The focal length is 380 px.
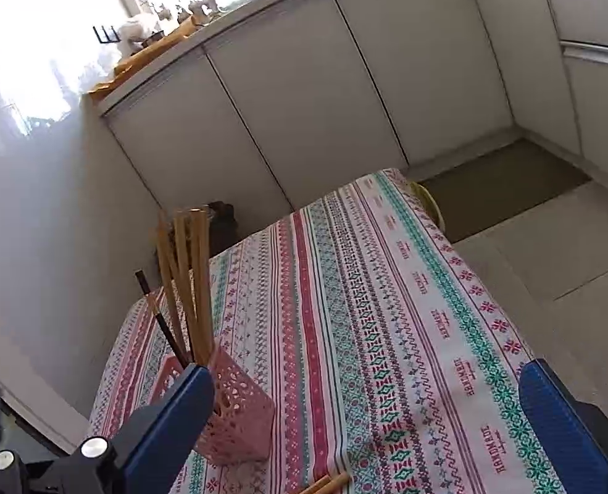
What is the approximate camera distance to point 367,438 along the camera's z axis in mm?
278

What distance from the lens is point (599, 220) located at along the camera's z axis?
2.317ft

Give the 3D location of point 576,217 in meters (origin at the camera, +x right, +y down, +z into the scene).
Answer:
(0.662, -0.081, 0.758)

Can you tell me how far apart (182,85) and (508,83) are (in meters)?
1.02

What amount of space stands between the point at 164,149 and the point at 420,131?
0.82 m

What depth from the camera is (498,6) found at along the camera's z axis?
0.79 m

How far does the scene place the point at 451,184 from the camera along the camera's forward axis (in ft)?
3.80

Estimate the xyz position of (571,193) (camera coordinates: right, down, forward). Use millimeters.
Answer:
(707, -153, 829)

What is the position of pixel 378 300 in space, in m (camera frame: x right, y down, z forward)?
(0.083, 0.060, 0.419)

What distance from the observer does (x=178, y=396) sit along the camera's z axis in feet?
0.31

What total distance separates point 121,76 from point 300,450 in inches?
46.48

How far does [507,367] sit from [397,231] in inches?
10.66

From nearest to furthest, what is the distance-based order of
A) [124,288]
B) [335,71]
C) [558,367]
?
[558,367] < [124,288] < [335,71]

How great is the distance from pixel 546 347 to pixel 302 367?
1.527 ft

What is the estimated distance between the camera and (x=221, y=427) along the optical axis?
0.29m

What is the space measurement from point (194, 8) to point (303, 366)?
1.66 meters

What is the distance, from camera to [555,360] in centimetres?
53.3

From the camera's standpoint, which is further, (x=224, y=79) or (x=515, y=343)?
(x=224, y=79)

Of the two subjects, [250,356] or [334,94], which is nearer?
[250,356]

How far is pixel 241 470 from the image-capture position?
0.32 meters

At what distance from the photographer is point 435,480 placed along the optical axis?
225 mm

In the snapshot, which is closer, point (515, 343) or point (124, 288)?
point (515, 343)

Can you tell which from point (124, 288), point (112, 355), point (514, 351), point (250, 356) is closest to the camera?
point (514, 351)
